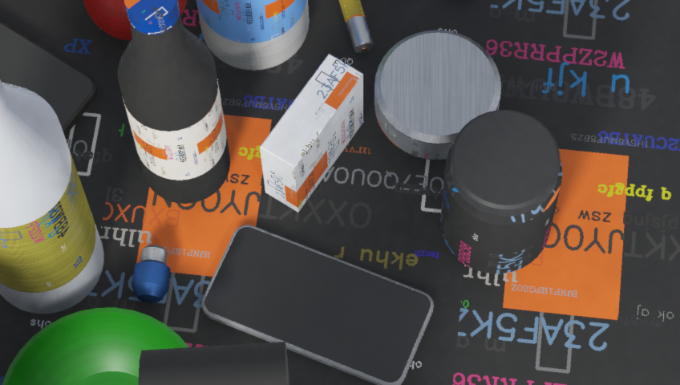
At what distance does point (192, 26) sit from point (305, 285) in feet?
0.700

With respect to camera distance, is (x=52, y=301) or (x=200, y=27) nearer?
(x=52, y=301)

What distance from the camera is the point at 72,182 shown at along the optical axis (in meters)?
1.132

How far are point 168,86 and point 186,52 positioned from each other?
0.024 meters

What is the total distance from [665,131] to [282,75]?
266mm

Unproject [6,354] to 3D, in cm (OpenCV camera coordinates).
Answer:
(-21.8, 10.6, 123.8)

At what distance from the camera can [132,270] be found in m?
1.260

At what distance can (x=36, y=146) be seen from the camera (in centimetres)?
107.0

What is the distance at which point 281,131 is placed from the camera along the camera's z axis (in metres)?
1.216

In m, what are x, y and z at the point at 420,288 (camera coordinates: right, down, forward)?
(0.053, 0.063, 1.252)

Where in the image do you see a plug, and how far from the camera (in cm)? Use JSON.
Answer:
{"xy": [151, 274], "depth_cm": 123.4}

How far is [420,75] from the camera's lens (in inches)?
50.19

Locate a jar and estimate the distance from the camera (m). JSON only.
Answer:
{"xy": [500, 191], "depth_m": 1.158}

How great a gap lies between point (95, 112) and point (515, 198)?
12.56 inches

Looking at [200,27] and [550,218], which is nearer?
[550,218]

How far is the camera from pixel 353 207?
1.276 meters

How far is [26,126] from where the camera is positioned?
106.0 cm

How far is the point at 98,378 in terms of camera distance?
1226mm

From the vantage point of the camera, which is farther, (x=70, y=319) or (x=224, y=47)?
(x=224, y=47)
